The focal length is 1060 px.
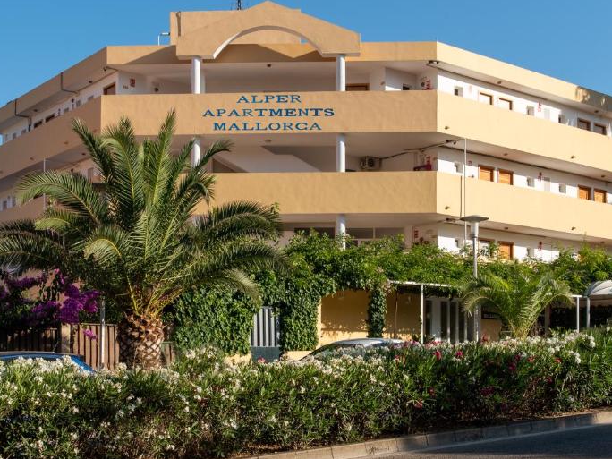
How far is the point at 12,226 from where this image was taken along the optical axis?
2127 cm

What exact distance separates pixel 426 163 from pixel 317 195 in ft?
17.1

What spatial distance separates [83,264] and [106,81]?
20.7 meters

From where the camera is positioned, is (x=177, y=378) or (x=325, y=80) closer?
(x=177, y=378)

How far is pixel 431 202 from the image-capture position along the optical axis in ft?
119

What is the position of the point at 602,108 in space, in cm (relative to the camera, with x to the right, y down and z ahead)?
(1247, -509, 4494)

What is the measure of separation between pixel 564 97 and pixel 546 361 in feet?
91.0

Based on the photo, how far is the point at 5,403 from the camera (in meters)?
10.8

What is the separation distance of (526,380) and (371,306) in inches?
638

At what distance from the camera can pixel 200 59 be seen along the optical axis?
37.3 meters

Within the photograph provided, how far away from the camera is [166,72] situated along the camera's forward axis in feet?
129

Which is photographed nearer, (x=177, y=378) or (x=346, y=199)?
(x=177, y=378)

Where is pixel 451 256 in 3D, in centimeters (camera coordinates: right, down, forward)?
(478, 88, 3518)

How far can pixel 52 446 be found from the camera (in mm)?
11107

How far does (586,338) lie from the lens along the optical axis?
18525mm

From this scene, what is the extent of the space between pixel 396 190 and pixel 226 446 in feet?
80.3

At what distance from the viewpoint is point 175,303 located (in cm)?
2922

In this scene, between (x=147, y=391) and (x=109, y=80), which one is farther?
(x=109, y=80)

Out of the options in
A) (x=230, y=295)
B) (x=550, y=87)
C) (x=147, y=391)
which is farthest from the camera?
(x=550, y=87)

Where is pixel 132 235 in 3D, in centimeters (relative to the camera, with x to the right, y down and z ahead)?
(-313, 11, 1917)

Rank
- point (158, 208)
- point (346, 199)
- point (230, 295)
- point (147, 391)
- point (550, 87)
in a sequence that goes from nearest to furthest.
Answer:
point (147, 391), point (158, 208), point (230, 295), point (346, 199), point (550, 87)

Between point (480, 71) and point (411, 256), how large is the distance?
9.55 metres

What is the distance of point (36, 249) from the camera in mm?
20848
